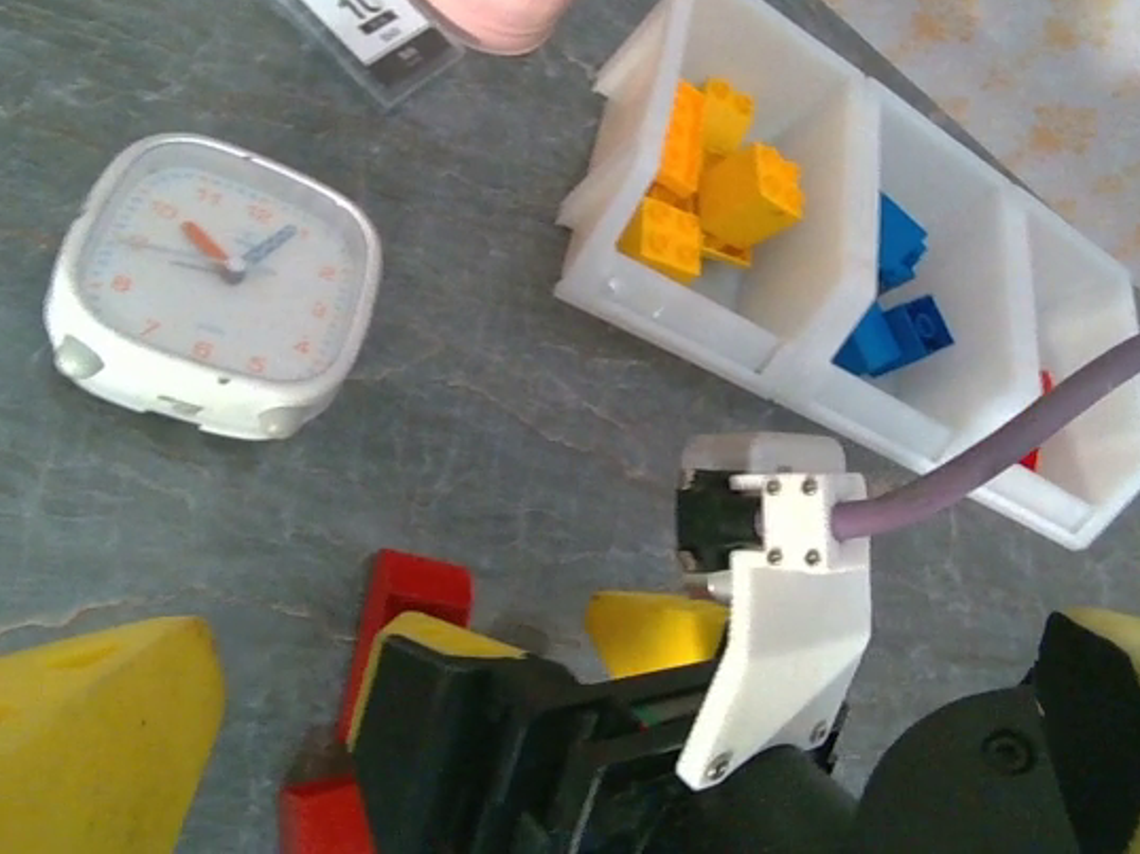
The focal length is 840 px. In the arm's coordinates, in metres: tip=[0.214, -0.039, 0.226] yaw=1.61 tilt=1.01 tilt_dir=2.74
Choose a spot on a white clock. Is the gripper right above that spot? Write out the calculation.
White clock: at (210, 287)
Going straight down, the gripper lands at: (243, 693)
Error right in the image: about -0.035 m
Error up in the image: about 0.120 m
Image right, in the arm's axes = (cos(yaw), sin(yaw)) = (cos(1.61), sin(1.61)) = (-0.039, 0.999)
Image up, in the arm's axes = (-sin(yaw), cos(yaw)) = (-0.999, -0.039)
Move = error right * image right + error up * image up = -0.035 * (-0.039, 0.999) + 0.120 * (-0.999, -0.039) = (-0.119, -0.040) m
Target = tip + move = (0.214, -0.039) + (-0.119, -0.040) = (0.095, -0.079) m
Length of the move = sqrt((-0.119)^2 + (-0.040)^2) = 0.126 m
Lined up (within 0.02 m)? 0.126 >= 0.02, so no
